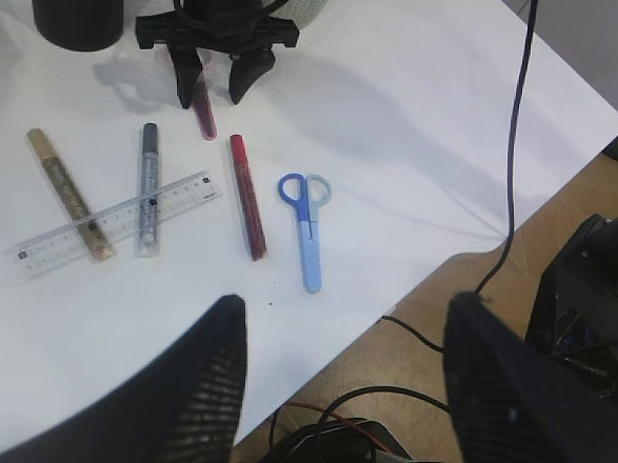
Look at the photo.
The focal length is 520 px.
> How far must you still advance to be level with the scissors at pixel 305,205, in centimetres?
Approx. 35.0 cm.
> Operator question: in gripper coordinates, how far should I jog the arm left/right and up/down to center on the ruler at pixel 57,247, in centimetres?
The alignment correction needed for the ruler at pixel 57,247 in the gripper frame is 21.5 cm left and 10.7 cm down.
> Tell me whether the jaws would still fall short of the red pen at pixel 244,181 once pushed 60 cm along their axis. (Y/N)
N.
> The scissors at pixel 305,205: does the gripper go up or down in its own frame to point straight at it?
Move the gripper down.
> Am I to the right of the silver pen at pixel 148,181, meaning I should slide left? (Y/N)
Y.
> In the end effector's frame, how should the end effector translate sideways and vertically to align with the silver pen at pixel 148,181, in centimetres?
You'd move 16.5 cm left and 7.6 cm down.
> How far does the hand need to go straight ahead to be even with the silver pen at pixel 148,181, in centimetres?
Approx. 31.4 cm.
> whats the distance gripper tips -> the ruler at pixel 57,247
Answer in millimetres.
About 347 mm straight-line.
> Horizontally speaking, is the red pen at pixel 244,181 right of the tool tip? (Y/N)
N.
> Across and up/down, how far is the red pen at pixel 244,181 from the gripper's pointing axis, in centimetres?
Move the gripper 9.0 cm left and 8.8 cm down.
